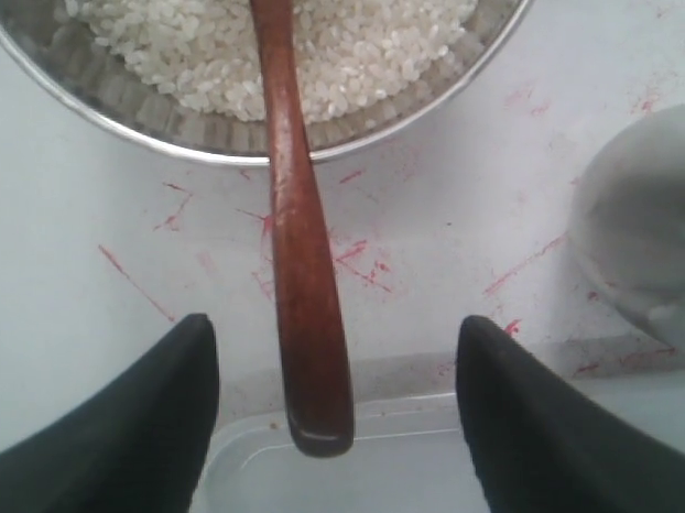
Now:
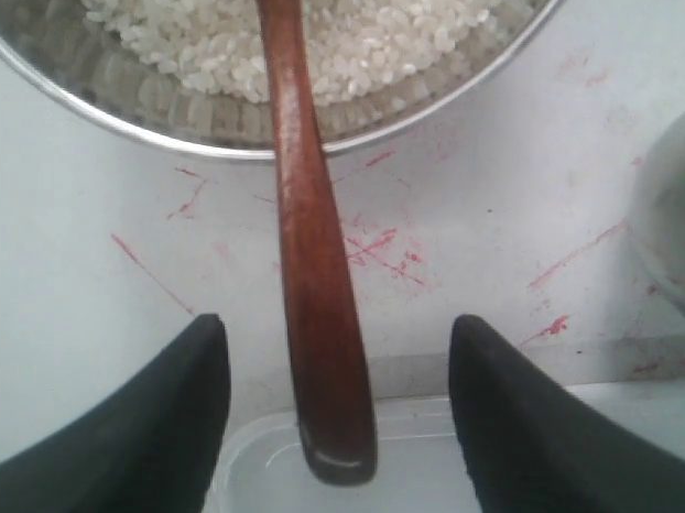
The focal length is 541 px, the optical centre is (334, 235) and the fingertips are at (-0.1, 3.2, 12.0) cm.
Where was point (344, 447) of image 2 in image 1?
[325, 423]
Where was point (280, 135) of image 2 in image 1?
[274, 144]
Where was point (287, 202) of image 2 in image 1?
[280, 200]
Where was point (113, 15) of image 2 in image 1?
[119, 41]
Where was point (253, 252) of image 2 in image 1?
[234, 263]
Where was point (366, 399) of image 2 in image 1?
[345, 380]
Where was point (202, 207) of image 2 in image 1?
[186, 220]
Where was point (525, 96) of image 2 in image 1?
[478, 123]
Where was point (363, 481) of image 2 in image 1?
[341, 453]
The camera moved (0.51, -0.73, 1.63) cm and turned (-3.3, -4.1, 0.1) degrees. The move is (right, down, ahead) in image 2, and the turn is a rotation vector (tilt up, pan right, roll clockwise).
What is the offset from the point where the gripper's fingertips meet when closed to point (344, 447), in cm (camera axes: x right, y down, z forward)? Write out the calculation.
In image 1: (325, 423)
Lens distortion: small
Without the rotation = (325, 423) rotated by (3.3, 4.1, -0.1) degrees = (364, 389)
Parallax in y = 389 - 447 = -58 px
Pixels from centre = 389 - 235 = 154 px
Depth = (focal length * move down - pixels from centre * move ahead) / parallax = (541 * (-0.73) - 154 * 1.63) / (-58) = (-394.93 - 251.02) / (-58) = -645.95 / (-58) = 11.1 cm
Right of the camera = (x - centre x) * depth / focal length = (344 - 334) * 11.1 / 541 = 0.2 cm
Down from the camera = (y - centre y) * depth / focal length = (447 - 235) * 11.1 / 541 = 4.3 cm
Offset = (right, down, depth) - fingertips = (0.2, 4.3, 11.1) - (-0.1, 3.2, 12.0) = (0.3, 1.1, -0.9) cm
Between the fingers? yes
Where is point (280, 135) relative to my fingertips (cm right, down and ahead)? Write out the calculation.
In image 1: (274, 144)
Lens distortion: small
Without the rotation = (274, 144) rotated by (3.3, 4.1, -0.1) degrees = (312, 112)
Parallax in x = 312 - 280 = 32 px
Pixels from centre = 312 - 334 = -22 px
Depth = (focal length * move right - pixels from centre * move ahead) / parallax = (541 * 0.51 - (-22) * 1.63) / 32 = (275.91 - (-35.86)) / 32 = 311.77 / 32 = 9.7 cm
Right of the camera = (x - centre x) * depth / focal length = (280 - 334) * 9.7 / 541 = -1.0 cm
Down from the camera = (y - centre y) * depth / focal length = (135 - 235) * 9.7 / 541 = -1.8 cm
Offset = (right, down, depth) - fingertips = (-1.0, -1.8, 9.7) - (-0.1, 3.2, 12.0) = (-0.9, -5.0, -2.3) cm
Between the fingers? no
